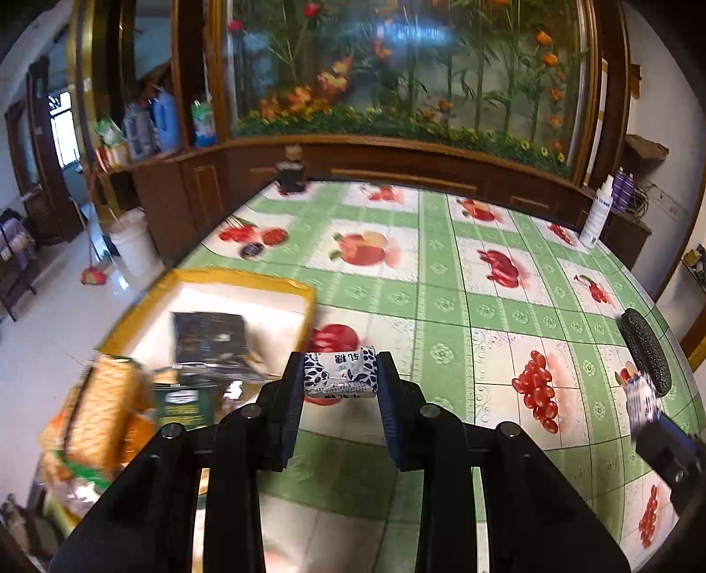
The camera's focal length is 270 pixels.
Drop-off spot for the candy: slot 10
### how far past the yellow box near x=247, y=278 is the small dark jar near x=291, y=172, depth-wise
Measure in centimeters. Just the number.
23.1

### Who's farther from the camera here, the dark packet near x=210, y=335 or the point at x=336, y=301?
point at x=336, y=301

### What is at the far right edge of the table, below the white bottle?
A black, textured oval object

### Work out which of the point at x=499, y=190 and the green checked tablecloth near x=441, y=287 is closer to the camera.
green checked tablecloth near x=441, y=287

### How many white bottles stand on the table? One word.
One

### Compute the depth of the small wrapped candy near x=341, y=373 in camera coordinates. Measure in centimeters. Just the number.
11.4

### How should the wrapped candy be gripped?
Gently, by its sides

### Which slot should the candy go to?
The candy should go to slot 10.

